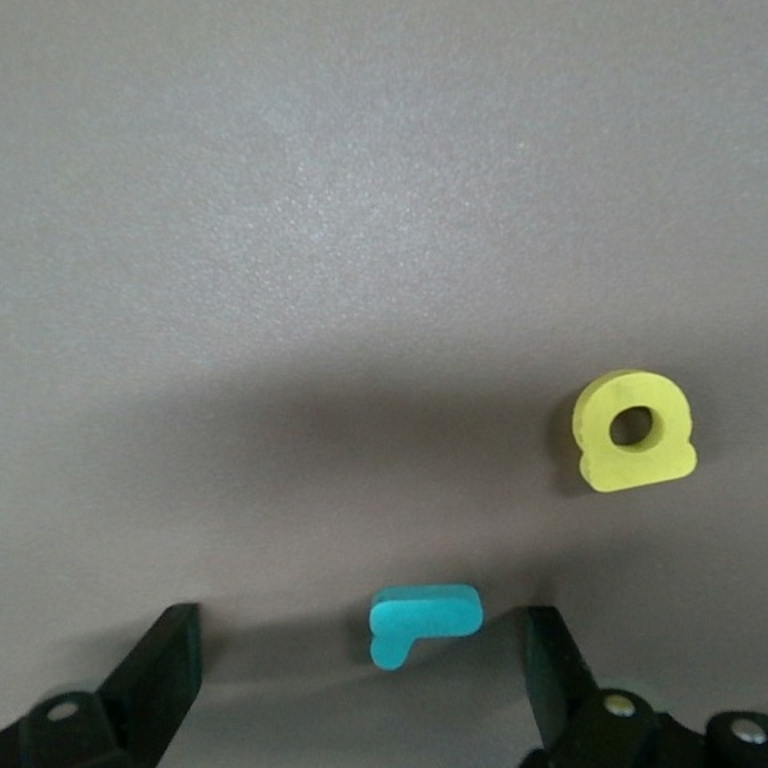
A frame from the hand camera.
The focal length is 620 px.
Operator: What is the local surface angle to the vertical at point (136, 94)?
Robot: 90°
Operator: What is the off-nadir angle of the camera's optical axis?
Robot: 6°
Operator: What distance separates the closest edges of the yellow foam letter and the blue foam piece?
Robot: 3.5 cm
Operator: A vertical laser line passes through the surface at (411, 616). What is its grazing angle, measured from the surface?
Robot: 87°
